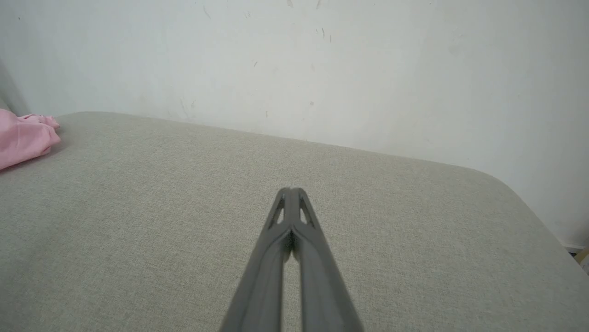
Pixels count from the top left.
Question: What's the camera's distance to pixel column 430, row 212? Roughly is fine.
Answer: 33 cm.

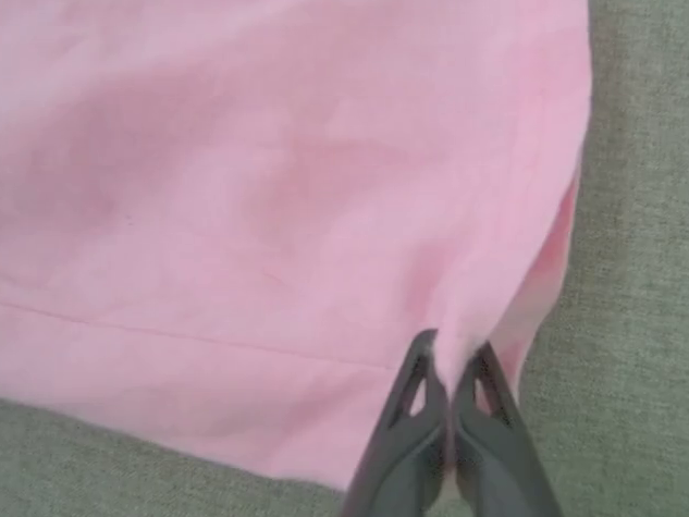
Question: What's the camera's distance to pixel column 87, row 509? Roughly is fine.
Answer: 15 cm.

